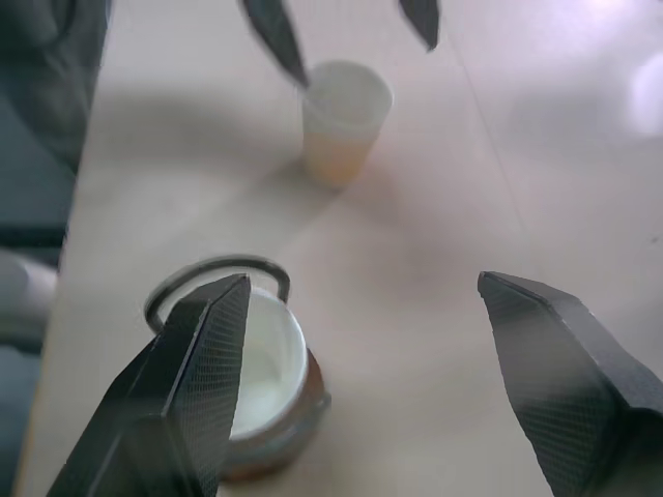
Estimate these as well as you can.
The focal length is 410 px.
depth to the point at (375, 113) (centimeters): 32.5
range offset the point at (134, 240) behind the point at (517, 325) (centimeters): 23.2
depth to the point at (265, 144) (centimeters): 37.3
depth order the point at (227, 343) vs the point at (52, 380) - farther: point at (52, 380)
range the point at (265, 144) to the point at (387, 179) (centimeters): 11.6
